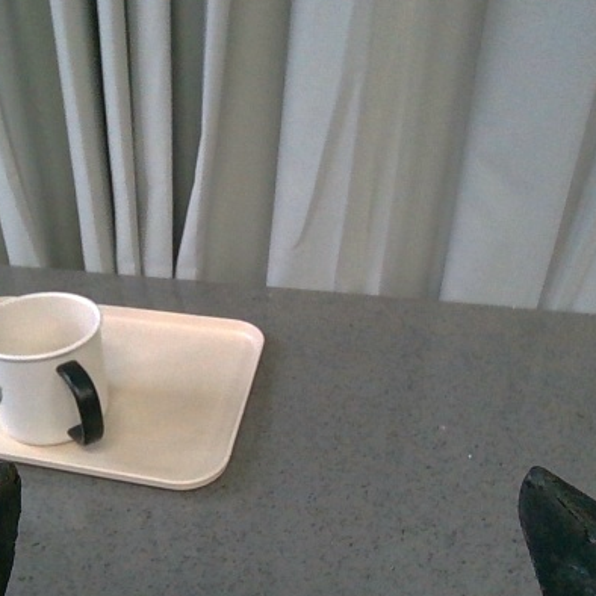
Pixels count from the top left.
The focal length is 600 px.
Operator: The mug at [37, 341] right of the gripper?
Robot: no
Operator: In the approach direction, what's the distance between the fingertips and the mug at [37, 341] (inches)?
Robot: 14.1
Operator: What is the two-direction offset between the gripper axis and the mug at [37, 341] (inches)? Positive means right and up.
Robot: -6.4, -6.9
